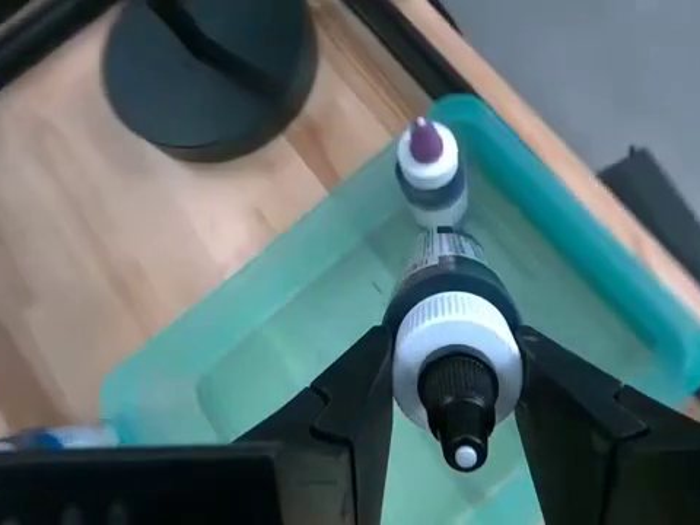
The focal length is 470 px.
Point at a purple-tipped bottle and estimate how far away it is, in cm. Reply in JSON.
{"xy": [429, 174], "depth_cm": 21.2}
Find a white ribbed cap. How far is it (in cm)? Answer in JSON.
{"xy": [455, 318], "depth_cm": 8.9}
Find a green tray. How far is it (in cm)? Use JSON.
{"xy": [216, 372], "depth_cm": 30.9}
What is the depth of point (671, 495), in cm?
4.9
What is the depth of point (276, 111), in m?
0.316
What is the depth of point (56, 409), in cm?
31.8
